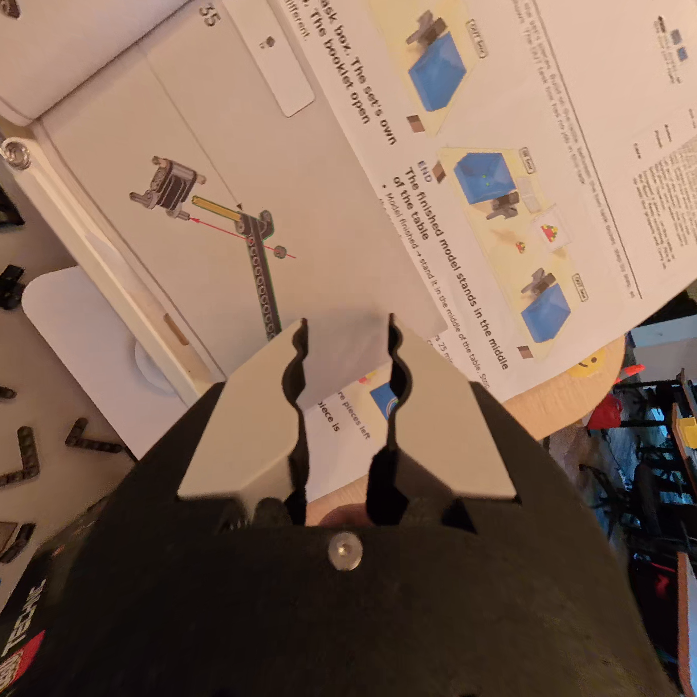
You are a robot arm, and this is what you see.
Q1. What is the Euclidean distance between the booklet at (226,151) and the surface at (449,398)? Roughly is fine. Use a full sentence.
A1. The booklet at (226,151) and the surface at (449,398) sit about 15 cm from each other.

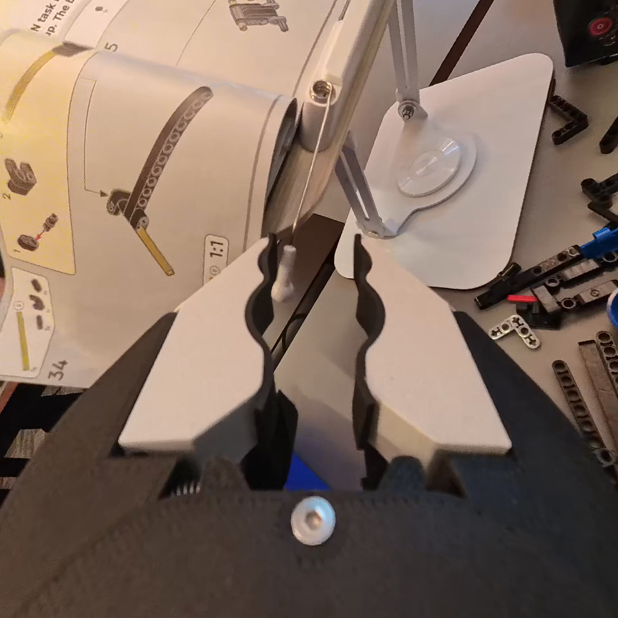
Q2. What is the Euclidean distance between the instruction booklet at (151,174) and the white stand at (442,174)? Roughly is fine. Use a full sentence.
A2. The instruction booklet at (151,174) and the white stand at (442,174) sit about 25 cm from each other.

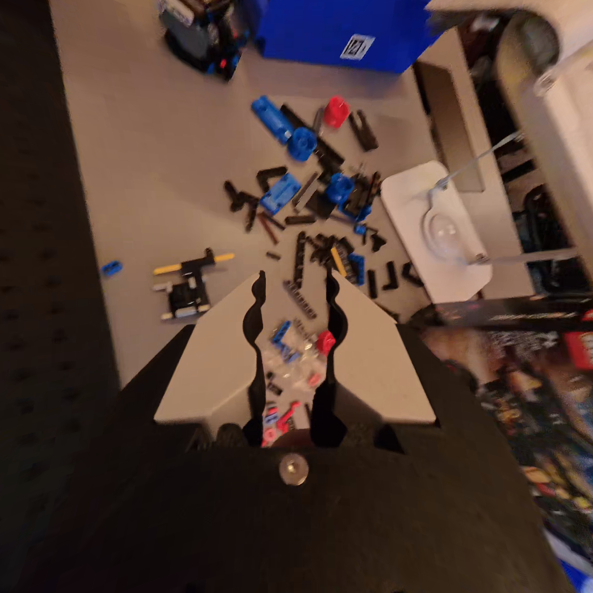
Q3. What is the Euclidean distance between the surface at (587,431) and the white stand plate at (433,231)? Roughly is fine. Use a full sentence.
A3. The surface at (587,431) and the white stand plate at (433,231) sit about 28 cm from each other.

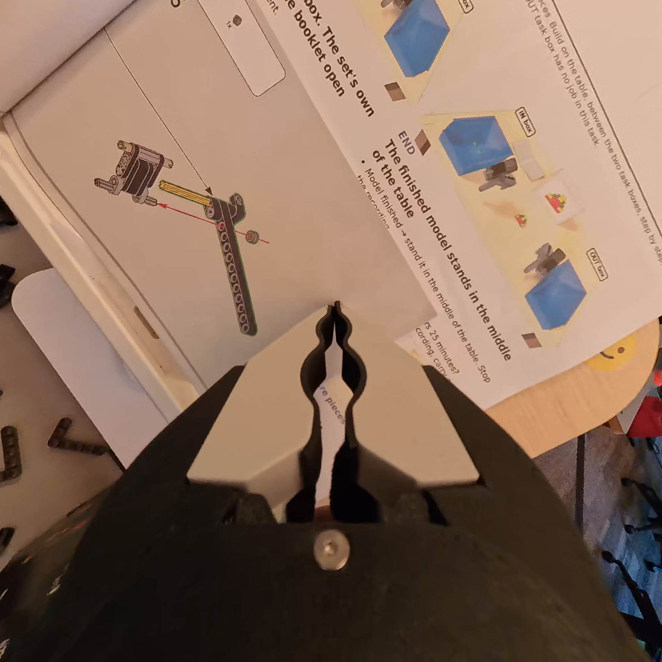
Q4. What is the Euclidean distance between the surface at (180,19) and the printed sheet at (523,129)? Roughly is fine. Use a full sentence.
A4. The surface at (180,19) and the printed sheet at (523,129) sit about 16 cm from each other.

